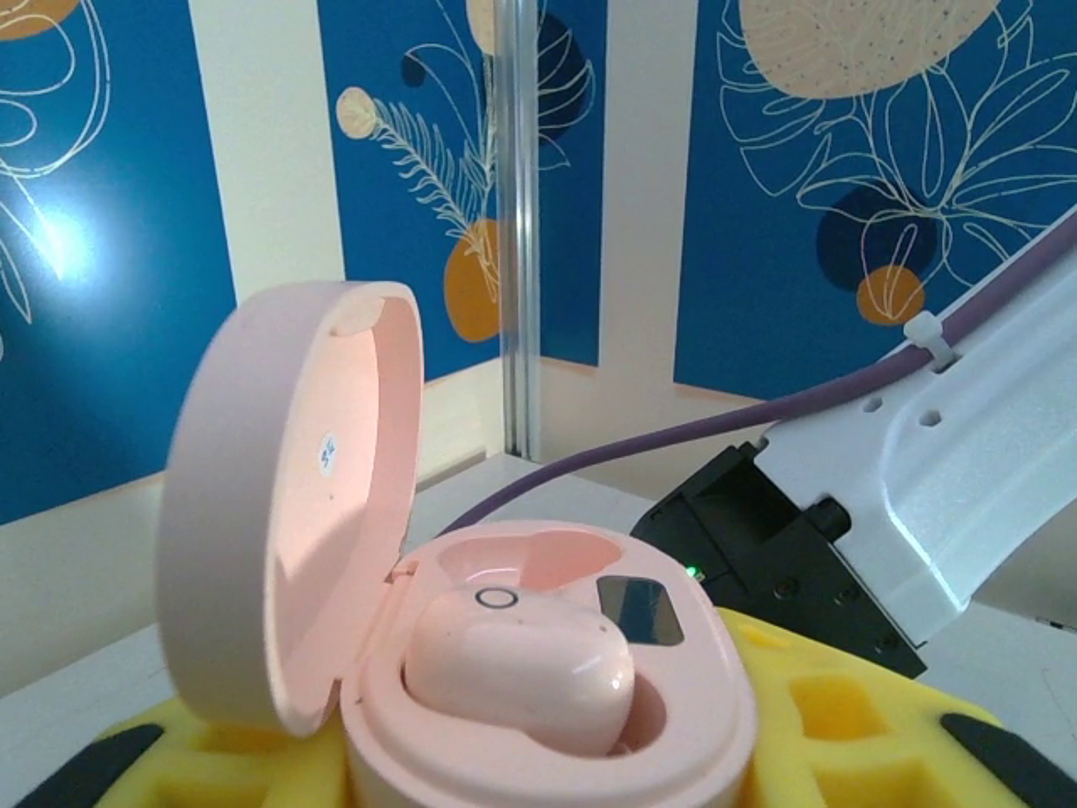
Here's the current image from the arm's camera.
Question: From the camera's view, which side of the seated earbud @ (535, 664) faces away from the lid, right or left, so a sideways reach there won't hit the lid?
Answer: Right.

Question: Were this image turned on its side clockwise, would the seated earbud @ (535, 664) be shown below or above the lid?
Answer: Below.

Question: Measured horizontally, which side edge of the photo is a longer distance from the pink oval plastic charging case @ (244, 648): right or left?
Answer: Right.

